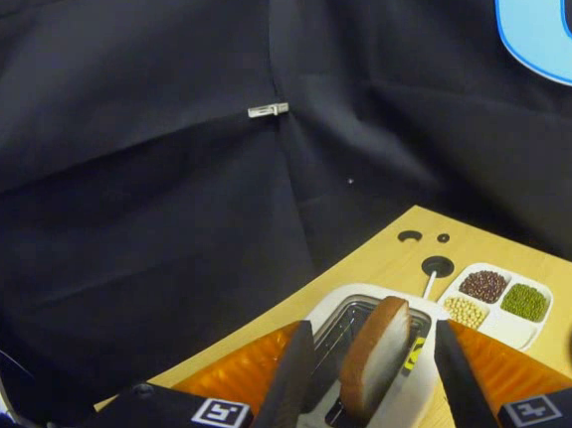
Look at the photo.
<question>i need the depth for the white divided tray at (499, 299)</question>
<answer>38.5 cm</answer>
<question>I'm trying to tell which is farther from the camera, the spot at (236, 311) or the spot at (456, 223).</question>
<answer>the spot at (236, 311)</answer>
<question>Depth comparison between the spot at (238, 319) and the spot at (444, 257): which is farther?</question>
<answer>the spot at (238, 319)</answer>
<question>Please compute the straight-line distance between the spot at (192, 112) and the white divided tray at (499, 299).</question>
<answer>70.2 cm</answer>
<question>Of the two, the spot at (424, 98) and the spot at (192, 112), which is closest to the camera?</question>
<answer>the spot at (424, 98)</answer>
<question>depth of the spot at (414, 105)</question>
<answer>57.5 cm</answer>
